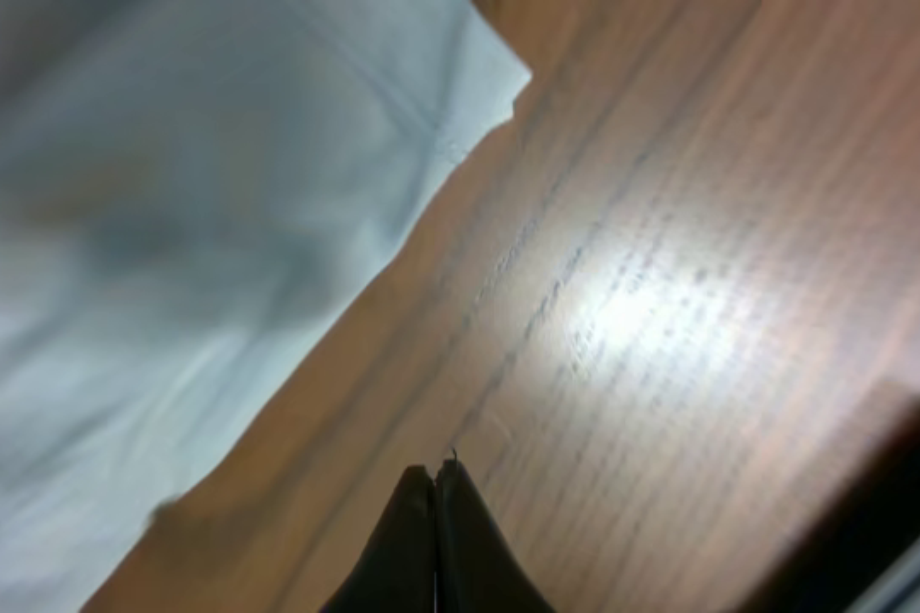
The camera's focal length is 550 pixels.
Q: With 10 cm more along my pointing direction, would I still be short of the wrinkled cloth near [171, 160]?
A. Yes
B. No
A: B
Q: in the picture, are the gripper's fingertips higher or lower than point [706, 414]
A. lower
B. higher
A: A
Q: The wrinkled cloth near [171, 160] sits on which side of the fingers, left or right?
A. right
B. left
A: B
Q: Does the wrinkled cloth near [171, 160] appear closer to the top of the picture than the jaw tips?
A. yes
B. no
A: A
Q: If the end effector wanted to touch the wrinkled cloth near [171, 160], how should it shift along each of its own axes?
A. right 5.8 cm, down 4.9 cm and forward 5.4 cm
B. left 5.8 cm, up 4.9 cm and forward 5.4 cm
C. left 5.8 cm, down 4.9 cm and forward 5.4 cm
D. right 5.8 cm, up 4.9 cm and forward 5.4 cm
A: B
